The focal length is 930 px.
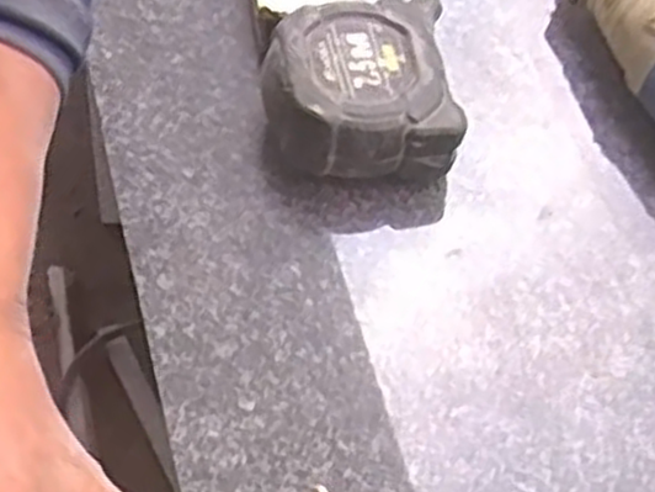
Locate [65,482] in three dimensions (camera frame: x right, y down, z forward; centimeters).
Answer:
(-7.6, 6.8, 25.9)

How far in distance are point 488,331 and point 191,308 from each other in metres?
0.12

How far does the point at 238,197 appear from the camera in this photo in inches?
16.61

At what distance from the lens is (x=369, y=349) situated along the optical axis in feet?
1.26

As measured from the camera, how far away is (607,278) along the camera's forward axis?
408 millimetres

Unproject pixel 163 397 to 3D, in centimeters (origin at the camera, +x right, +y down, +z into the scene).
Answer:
(-6.7, 6.1, 36.7)

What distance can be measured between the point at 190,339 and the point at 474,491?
5.01 inches

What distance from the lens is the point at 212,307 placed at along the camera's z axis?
391mm

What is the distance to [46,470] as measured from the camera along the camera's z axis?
0.25m

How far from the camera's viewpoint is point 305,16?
420 mm

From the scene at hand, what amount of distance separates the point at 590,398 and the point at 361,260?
10.8cm

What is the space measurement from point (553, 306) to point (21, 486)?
239 mm

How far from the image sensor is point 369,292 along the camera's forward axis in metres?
0.40

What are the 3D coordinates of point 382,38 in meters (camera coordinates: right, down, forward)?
(0.023, -0.091, 0.420)

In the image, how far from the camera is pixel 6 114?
0.30 m

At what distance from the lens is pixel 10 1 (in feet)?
1.03
